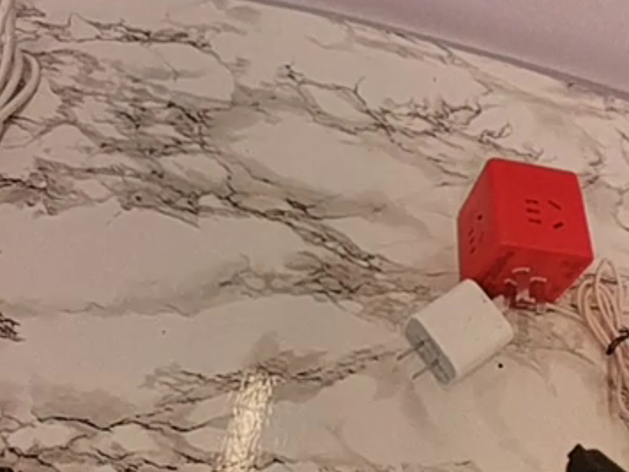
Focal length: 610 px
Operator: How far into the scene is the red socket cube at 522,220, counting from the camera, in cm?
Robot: Roughly 30.3 centimeters
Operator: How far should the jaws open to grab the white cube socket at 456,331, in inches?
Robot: Roughly 1.8 inches
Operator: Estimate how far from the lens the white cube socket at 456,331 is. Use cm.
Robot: Roughly 29.8 centimeters
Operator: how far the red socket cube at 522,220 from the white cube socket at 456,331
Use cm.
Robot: Roughly 6.7 centimeters
